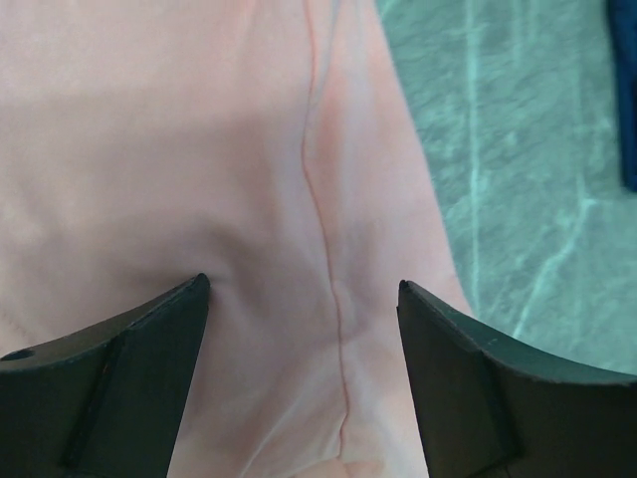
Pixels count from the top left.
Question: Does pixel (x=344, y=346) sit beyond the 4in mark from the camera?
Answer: yep

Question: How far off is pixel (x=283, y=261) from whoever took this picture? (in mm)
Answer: It's roughly 167mm from the lens.

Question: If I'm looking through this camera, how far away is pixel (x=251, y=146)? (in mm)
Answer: I'd estimate 163mm.

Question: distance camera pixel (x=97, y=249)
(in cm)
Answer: 13.8cm.

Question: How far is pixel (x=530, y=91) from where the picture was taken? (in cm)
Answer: I'd say 25.5cm.

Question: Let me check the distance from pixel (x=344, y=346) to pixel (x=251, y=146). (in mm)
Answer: Around 100mm.

